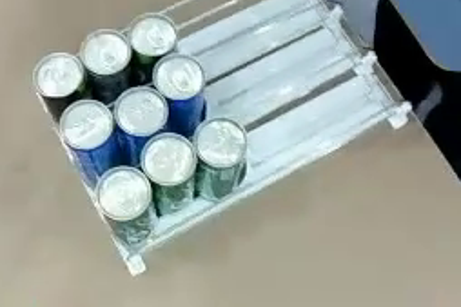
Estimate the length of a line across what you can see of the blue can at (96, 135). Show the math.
Physical size ≈ 4.7 cm
Endpoints: (71, 151), (113, 126)
Size in pixels = √((113 - 71)² + (151 - 126)²) = 49 px
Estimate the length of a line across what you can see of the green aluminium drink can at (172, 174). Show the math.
Physical size ≈ 4.6 cm
Endpoints: (146, 174), (195, 174)
Size in pixels = 195 - 146 = 49 px
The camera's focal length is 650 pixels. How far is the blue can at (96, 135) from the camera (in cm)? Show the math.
Depth = focal length · physical size / size in pixels = 650 · 4.7 / 49 = 62.3 cm
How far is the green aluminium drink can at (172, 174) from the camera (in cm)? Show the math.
Depth = focal length · physical size / size in pixels = 650 · 4.6 / 49 = 61.0 cm
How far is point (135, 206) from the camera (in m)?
0.597
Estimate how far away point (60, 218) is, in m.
0.735
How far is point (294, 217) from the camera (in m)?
0.741
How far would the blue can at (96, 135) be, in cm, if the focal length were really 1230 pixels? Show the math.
Depth = focal length · physical size / size in pixels = 1230 · 4.7 / 49 = 118.0 cm
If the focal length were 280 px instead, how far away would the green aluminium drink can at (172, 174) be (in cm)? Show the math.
Depth = focal length · physical size / size in pixels = 280 · 4.6 / 49 = 26.3 cm
